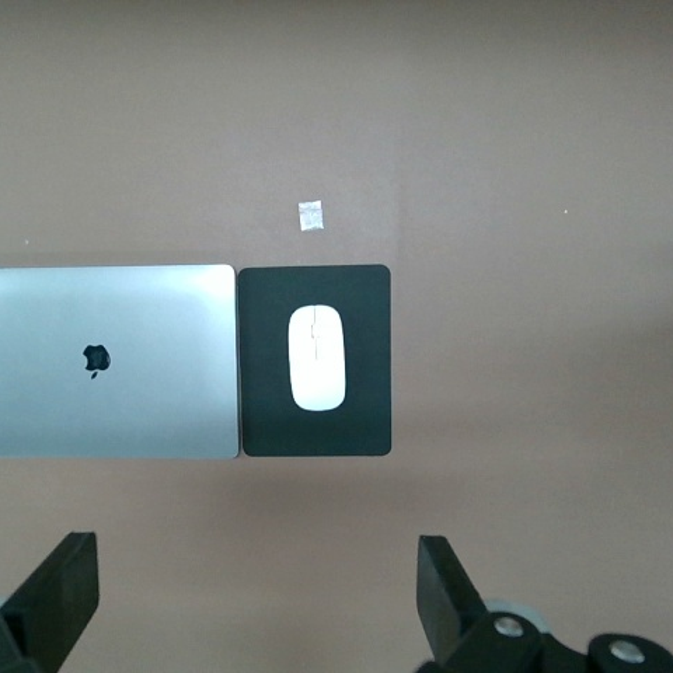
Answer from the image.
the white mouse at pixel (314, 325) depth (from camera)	58 centimetres.
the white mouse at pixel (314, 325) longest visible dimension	11 centimetres.
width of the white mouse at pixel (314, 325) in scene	6 centimetres.
